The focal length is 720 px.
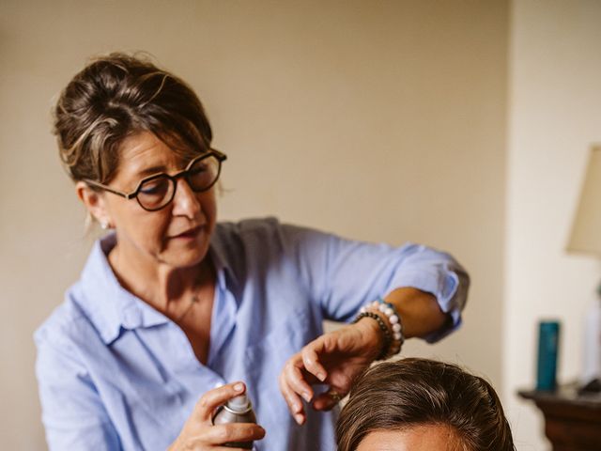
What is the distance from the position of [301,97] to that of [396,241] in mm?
677

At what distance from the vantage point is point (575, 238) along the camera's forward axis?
2.49 meters

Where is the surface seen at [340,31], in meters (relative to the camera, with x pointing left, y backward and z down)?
(-0.12, -2.22, -0.60)

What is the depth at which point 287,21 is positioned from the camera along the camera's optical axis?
2.02 m

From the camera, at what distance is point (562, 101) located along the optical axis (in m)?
2.91

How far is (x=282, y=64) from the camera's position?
6.55 feet

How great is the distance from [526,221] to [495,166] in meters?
0.27

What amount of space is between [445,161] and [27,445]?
1.76 metres

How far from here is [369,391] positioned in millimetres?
1121

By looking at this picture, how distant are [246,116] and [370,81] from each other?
62 centimetres

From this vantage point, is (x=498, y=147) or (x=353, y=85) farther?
(x=498, y=147)

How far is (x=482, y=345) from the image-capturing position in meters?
2.96

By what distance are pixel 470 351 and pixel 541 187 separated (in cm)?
75

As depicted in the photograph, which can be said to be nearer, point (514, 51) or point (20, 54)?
point (20, 54)

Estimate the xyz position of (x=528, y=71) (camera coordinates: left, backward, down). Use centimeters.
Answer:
(-95, -300, -64)

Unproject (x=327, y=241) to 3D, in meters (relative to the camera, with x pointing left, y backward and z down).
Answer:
(-0.05, -1.46, 0.03)

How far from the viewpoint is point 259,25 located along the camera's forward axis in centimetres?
191

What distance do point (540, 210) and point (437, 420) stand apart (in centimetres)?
213

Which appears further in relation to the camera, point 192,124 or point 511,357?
point 511,357

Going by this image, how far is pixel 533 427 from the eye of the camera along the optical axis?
10.1ft

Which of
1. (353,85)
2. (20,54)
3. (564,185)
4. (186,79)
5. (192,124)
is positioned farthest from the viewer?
(564,185)

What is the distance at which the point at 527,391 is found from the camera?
7.96 feet

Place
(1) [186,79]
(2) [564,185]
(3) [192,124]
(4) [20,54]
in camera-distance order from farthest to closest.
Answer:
(2) [564,185], (1) [186,79], (4) [20,54], (3) [192,124]
